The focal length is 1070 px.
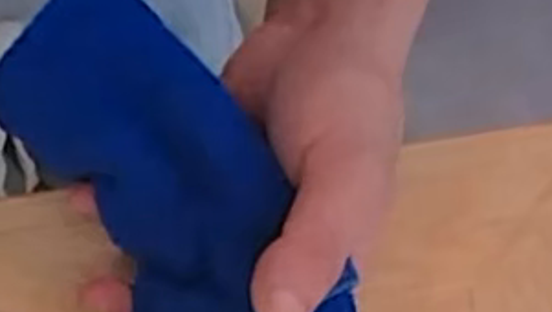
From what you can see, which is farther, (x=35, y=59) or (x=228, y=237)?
(x=35, y=59)

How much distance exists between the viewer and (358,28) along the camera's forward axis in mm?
342

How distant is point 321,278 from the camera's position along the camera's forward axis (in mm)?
300

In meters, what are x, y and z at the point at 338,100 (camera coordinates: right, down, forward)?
(0.019, -0.017, 0.320)

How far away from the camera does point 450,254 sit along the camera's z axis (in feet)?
1.301

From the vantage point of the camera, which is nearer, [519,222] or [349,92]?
[349,92]

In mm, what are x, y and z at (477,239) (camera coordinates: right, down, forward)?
(75, 31, 399)

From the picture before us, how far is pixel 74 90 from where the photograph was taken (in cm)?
34.4

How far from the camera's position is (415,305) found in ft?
1.275

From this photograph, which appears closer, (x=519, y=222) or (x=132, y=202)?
(x=132, y=202)

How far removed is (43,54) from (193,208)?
3.01 inches

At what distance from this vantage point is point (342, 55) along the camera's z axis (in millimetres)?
330

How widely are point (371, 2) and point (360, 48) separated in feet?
0.077

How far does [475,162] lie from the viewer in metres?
0.407

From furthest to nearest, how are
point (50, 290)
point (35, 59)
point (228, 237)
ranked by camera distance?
point (50, 290)
point (35, 59)
point (228, 237)

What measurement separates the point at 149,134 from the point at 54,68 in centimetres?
4.3

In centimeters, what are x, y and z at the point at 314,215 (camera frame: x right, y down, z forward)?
(1.1, 1.7, 30.3)

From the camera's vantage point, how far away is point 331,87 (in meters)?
0.322

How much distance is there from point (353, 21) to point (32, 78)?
0.107 meters

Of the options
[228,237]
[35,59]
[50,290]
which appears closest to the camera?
[228,237]

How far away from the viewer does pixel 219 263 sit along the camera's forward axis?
31.8cm

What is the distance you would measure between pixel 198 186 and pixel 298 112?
0.122 ft
